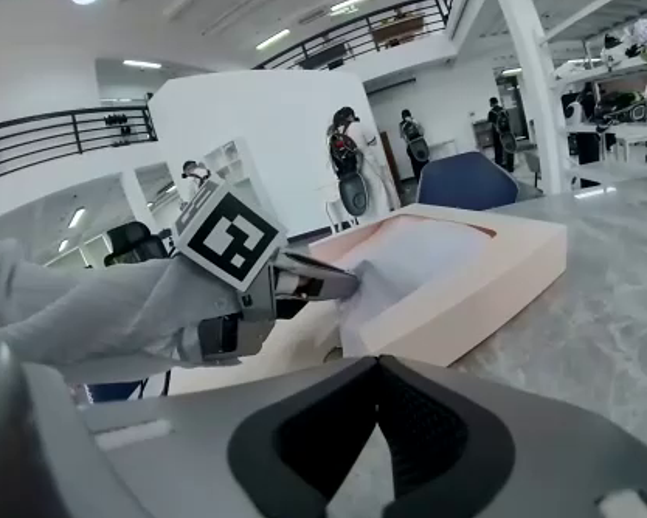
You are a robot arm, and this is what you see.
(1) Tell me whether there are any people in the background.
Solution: Yes, several people are visible.
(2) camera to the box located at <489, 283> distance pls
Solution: about 0.15 meters
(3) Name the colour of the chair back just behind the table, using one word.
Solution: Blue
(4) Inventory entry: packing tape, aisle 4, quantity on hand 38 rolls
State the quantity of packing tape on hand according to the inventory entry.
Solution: There are 38 rolls of packing tape on hand.
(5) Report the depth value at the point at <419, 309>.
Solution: about 0.16 meters
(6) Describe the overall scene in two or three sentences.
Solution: A gripper with a black and white square marker reaches into an open, pale pink box on a grey marbled table. Behind it is a bright, white-walled indoor space with an upper level edged by dark railings. Several people wearing backpack-like gear are standing in the background.
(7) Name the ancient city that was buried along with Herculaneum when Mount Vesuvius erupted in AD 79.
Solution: Pompeii
